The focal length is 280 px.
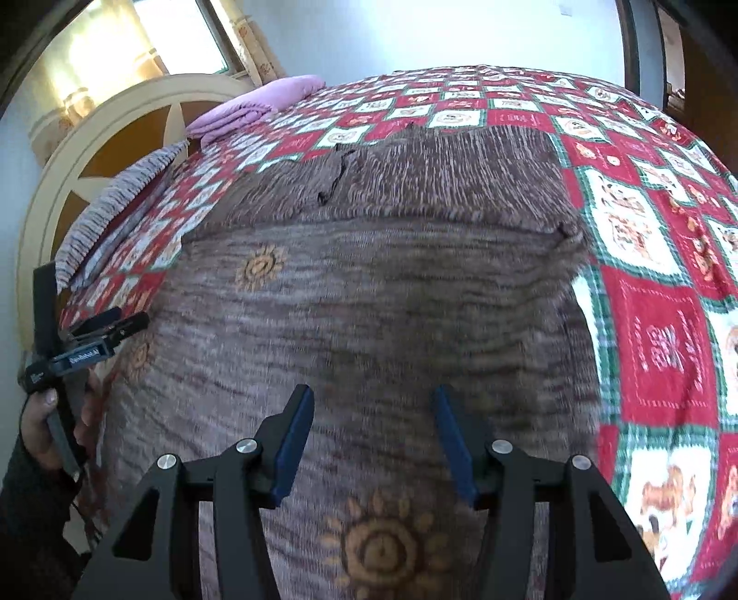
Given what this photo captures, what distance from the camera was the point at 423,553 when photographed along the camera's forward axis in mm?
85

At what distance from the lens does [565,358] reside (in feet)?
0.355

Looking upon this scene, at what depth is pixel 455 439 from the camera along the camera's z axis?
0.267 ft

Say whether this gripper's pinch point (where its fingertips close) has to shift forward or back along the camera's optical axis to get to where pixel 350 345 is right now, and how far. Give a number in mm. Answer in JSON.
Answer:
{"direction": "forward", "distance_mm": 24}

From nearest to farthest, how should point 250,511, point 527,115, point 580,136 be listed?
point 250,511, point 580,136, point 527,115

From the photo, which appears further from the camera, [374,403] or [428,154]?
[428,154]

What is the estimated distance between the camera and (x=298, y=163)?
1.180ft

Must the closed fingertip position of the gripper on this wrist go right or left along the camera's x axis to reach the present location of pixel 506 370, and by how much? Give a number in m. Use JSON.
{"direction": "right", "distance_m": 0.059}

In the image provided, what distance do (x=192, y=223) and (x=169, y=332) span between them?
9.86 inches

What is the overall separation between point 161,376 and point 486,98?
0.631m

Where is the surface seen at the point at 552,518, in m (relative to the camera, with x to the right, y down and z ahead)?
(0.051, 0.057, 0.052)

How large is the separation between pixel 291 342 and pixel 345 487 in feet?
0.301

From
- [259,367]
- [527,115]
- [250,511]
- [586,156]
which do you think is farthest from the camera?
[527,115]

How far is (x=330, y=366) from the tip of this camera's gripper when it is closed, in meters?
0.033

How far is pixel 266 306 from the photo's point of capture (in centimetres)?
19.7

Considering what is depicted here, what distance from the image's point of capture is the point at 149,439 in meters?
0.155

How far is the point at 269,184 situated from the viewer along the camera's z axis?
33.1cm

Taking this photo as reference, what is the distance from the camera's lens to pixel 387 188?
0.763 feet

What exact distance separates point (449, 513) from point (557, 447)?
53 mm

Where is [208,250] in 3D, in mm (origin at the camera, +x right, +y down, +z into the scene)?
(-187, -77, 280)

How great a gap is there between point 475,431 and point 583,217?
0.610 ft

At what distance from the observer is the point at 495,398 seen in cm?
11.2

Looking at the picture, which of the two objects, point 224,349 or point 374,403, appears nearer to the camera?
point 374,403

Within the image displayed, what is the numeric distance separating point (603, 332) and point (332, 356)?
15.0cm

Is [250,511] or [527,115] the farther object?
[527,115]

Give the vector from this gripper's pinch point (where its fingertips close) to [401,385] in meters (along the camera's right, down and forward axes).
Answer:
(0.013, -0.004, 0.002)

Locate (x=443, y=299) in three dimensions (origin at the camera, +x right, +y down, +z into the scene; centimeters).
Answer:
(3.9, -1.0, 15.1)
